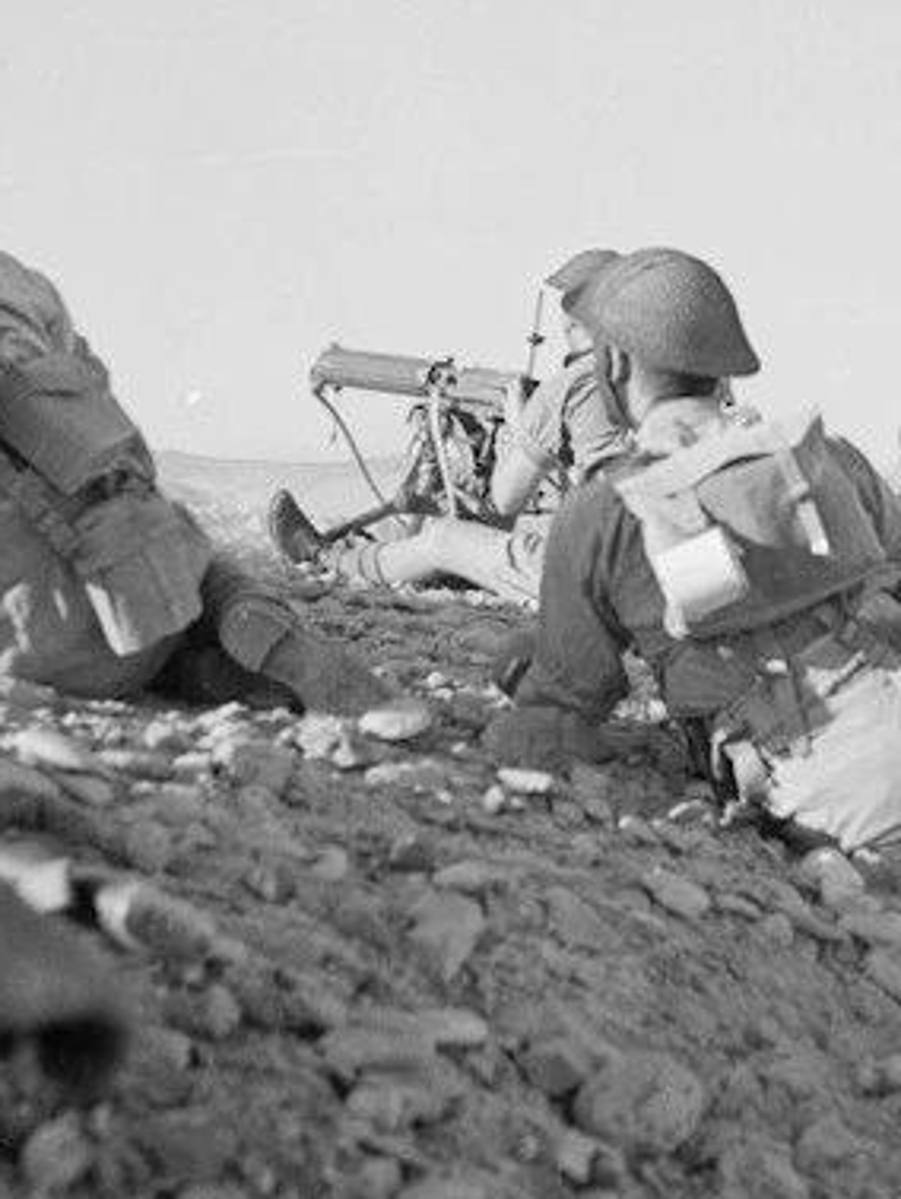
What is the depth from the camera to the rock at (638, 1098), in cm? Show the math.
Edge pixels: (569, 1106), (707, 1106)
Actual size parallel to the image plane ~ 21.6 cm
Size in pixels = 707 - 569 = 138 px
Focal length ~ 1990 px
Distance from the camera = focal length * actual size / size in pixels = 1990 * 21.6 / 138 = 311.5 cm
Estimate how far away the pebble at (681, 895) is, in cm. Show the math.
Edge pixels: (643, 875), (709, 913)
Actual size parallel to the image plane ~ 14.8 cm
Size in pixels = sqrt((709 - 643)**2 + (913 - 875)**2) = 76 px
Distance from the camera = focal length * actual size / size in pixels = 1990 * 14.8 / 76 = 387.5 cm
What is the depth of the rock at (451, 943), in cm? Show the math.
Edge pixels: (463, 894), (429, 975)
Actual size parallel to the image plane ~ 14.8 cm
Size in pixels = sqrt((463 - 429)**2 + (975 - 894)**2) = 88 px
Distance from the camera = focal length * actual size / size in pixels = 1990 * 14.8 / 88 = 334.7 cm
